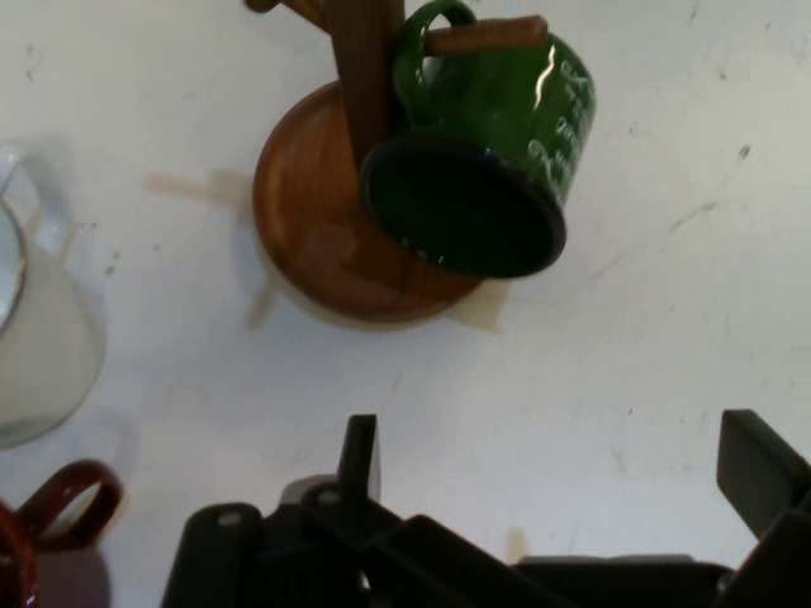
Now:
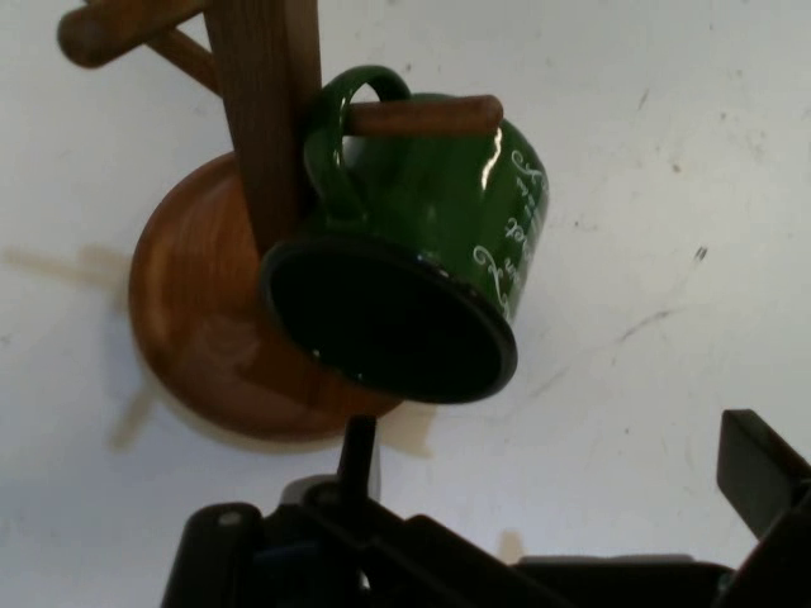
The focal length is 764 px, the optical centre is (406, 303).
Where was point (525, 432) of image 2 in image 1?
[583, 310]
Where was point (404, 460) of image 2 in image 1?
[478, 334]
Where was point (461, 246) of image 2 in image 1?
[520, 141]
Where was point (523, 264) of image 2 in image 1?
[573, 156]
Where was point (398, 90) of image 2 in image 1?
[466, 17]
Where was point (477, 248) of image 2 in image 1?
[532, 142]
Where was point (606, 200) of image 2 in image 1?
[658, 108]
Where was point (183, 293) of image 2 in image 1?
[294, 204]
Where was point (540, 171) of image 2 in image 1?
[587, 78]
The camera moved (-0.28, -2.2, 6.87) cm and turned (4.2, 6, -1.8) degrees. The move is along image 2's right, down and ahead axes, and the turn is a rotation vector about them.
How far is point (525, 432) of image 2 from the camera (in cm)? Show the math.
Match in image 1: (583, 310)
Lens distortion: small
With the camera's turn undone = (583, 310) rotated by (-4.2, -6, 1.8) degrees = (500, 370)
Parallax in y = 370 - 432 = -62 px
Pixels from centre = 370 - 303 = 67 px
Depth = (focal length * move down - pixels from centre * move ahead) / parallax = (764 * (-2.2) - 67 * 6.87) / (-62) = (-1680.8 - 460.29) / (-62) = -2141.09 / (-62) = 34.5 cm
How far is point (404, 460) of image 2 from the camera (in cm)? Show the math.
Match in image 1: (478, 334)
Lens distortion: small
With the camera's turn undone = (478, 334) rotated by (-4.2, -6, 1.8) degrees = (396, 391)
Parallax in y = 391 - 460 = -69 px
Pixels from centre = 391 - 303 = 88 px
Depth = (focal length * move down - pixels from centre * move ahead) / parallax = (764 * (-2.2) - 88 * 6.87) / (-69) = (-1680.8 - 604.56) / (-69) = -2285.36 / (-69) = 33.1 cm
